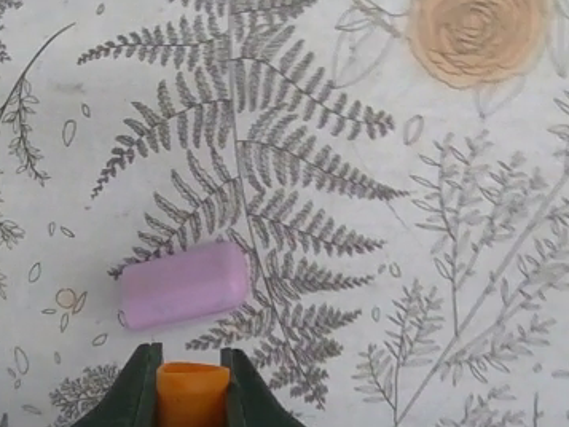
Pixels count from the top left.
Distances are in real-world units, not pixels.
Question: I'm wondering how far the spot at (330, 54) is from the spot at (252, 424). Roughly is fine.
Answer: Around 14 cm.

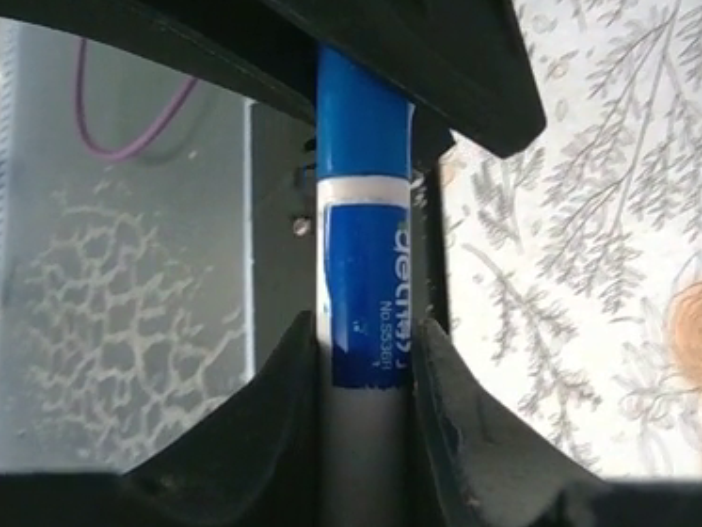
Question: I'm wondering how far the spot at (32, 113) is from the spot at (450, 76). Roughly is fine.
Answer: Around 64 cm.

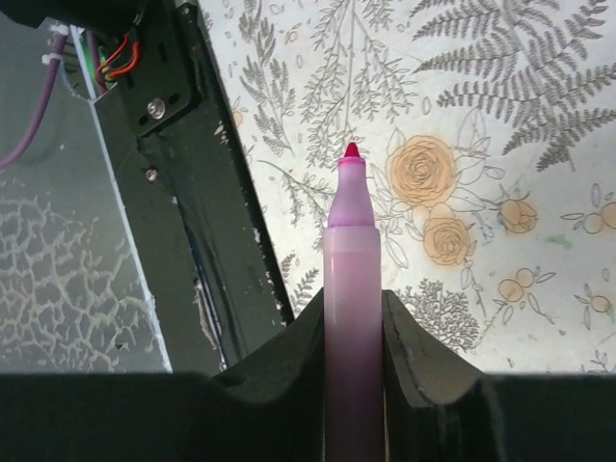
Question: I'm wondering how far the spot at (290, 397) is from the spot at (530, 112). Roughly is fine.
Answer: Around 20 cm.

